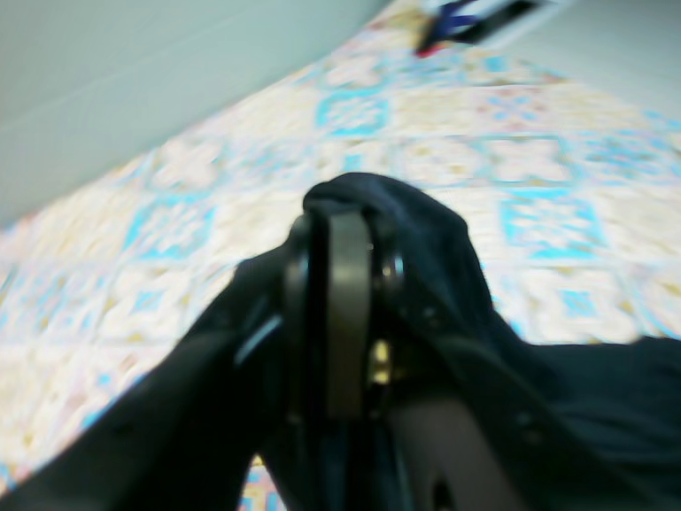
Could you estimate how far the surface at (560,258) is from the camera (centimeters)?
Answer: Maybe 42.3 centimeters.
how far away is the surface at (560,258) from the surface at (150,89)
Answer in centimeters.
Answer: Around 45.4 centimeters.
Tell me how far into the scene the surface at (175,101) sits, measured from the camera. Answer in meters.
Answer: Maybe 0.558 meters.
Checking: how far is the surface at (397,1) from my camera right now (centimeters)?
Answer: Estimated at 72.8 centimeters.
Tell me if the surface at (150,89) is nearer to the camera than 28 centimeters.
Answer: no
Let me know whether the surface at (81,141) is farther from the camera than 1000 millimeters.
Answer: no
